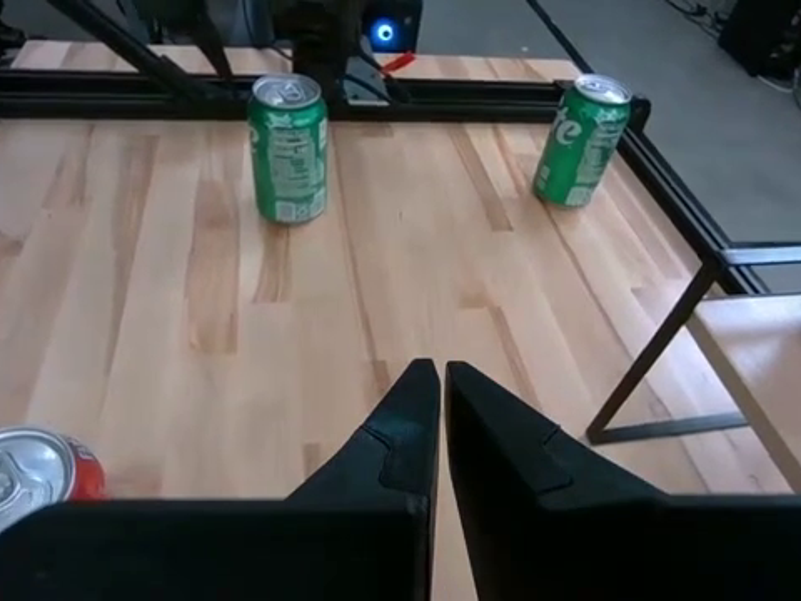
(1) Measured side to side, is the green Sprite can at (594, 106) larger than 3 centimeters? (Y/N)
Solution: Y
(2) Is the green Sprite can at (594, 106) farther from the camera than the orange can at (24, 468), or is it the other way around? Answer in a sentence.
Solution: When the green Sprite can at (594, 106) and the orange can at (24, 468) are compared by camera distance, the farther is the green Sprite can.
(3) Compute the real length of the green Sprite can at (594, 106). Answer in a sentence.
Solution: At full length, the green Sprite can at (594, 106) measures close to 12 centimeters.
